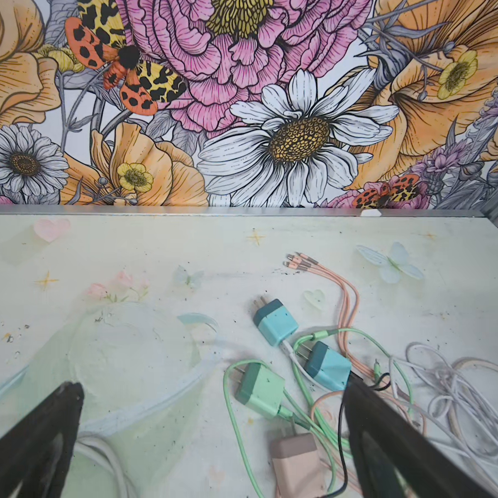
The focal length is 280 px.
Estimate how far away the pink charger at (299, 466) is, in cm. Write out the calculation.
Actual span ~ 4.8 cm
Edge pixels: (273, 470), (322, 463)
Span in the image = sqrt((322 - 273)**2 + (470 - 463)**2) = 49 px
Distance from the camera = focal length * actual span / span in the image = 280 * 4.8 / 49 = 27.4 cm
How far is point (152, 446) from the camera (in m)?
0.282
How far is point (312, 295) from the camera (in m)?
0.434
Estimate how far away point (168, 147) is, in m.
0.458
